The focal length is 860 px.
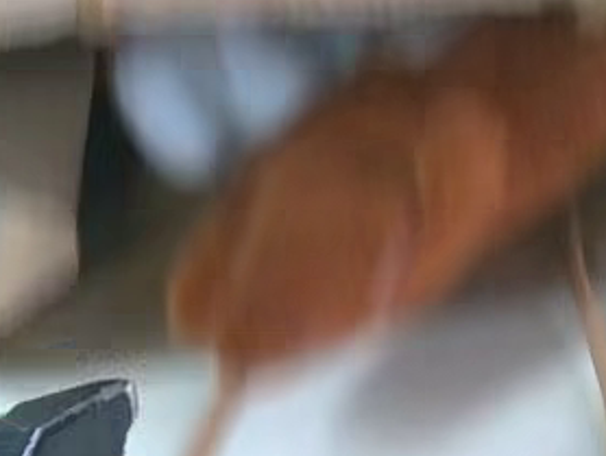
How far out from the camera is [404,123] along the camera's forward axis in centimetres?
15.9

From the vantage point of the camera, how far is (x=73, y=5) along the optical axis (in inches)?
5.49

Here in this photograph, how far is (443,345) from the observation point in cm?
16.9

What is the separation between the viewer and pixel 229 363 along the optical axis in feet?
0.528

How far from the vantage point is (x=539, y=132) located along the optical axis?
15.4 cm

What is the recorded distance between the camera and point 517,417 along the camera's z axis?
15.5 cm

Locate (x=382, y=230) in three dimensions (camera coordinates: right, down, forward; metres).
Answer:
(0.014, 0.001, 0.153)

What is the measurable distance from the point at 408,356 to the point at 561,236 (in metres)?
0.041

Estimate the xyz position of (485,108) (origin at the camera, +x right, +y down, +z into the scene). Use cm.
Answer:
(3.3, -2.1, 15.5)

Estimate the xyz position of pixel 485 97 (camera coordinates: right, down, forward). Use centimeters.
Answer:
(3.3, -2.3, 15.5)

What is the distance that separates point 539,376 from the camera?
15.9 centimetres

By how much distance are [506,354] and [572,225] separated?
0.034 meters

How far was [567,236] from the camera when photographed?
17.7cm

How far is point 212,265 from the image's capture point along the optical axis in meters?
0.162
